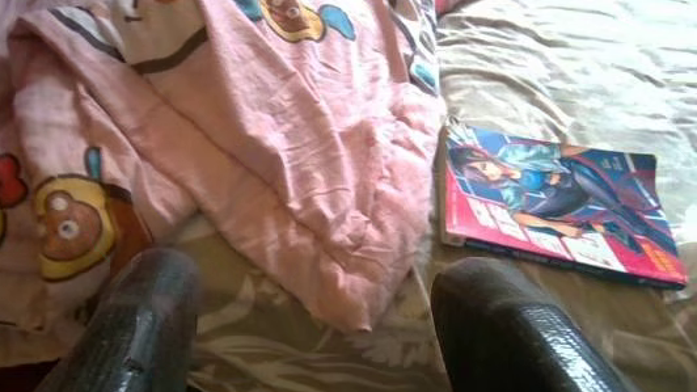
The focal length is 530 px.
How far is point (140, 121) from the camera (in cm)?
46.0
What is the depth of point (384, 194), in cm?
46.8
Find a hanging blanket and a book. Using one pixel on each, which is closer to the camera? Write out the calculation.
Hanging blanket: pixel (253, 134), depth ≈ 44.7 cm
Book: pixel (560, 199), depth ≈ 51.0 cm
Depths: 44.7 < 51.0
Closer: hanging blanket
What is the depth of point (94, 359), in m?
0.06
